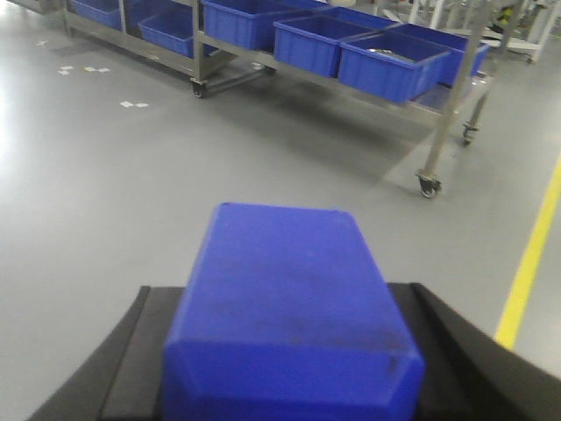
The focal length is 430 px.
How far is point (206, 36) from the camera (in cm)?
234.9
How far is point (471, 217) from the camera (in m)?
1.851
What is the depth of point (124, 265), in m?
1.440
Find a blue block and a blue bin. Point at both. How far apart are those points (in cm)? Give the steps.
Blue block: at (289, 331), depth: about 7.7 cm
Blue bin: at (396, 79), depth: about 177.7 cm
Gap across the image: about 68.4 cm
Depth gap = 177.7 - 7.7 = 170.0 cm
Distance = sqrt(gap across the image^2 + depth gap^2) = sqrt(68.4^2 + 170.0^2) = 183.2 cm
